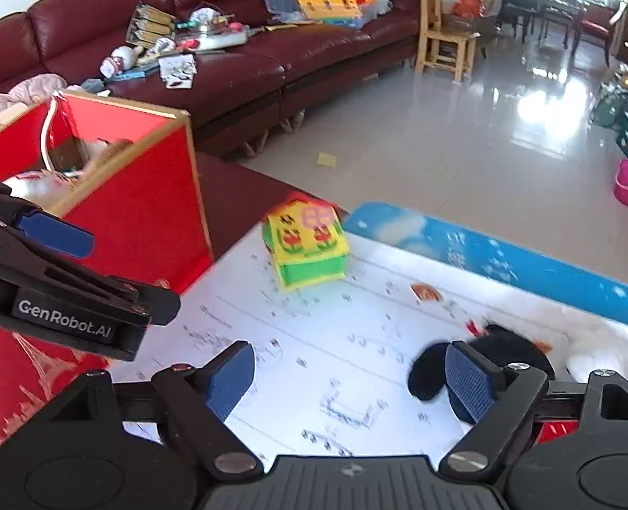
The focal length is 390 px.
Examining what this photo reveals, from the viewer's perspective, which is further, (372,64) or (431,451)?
(372,64)

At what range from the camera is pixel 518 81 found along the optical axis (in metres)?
2.510

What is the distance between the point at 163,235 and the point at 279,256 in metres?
0.128

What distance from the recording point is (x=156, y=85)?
46.69 inches

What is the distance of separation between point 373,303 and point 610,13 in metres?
5.392

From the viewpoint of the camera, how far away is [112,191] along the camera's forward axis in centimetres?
31.0

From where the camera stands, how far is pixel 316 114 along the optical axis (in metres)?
1.963

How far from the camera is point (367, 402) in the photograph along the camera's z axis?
0.363 metres

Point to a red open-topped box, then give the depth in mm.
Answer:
(141, 185), 341 mm

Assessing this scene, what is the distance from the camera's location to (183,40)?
1446 millimetres

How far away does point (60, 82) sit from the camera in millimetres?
1194

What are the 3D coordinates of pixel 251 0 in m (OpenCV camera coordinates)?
(-0.381, -1.402, 1.850)

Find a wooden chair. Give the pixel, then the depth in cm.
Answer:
[448,37], 223.7 cm

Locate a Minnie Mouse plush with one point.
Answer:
[495,349]

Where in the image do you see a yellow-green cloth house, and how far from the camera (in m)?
[308,249], 0.436 m

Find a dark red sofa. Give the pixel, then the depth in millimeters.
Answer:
(247,58), 1407 millimeters

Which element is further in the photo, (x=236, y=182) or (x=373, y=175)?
(x=373, y=175)

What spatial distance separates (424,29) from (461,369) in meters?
2.747

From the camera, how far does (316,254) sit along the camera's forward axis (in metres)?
0.431

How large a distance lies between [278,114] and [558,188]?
1.257 metres

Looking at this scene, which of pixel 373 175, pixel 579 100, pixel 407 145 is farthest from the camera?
pixel 579 100

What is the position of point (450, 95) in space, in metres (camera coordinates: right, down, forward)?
(0.819, -0.980, 2.186)
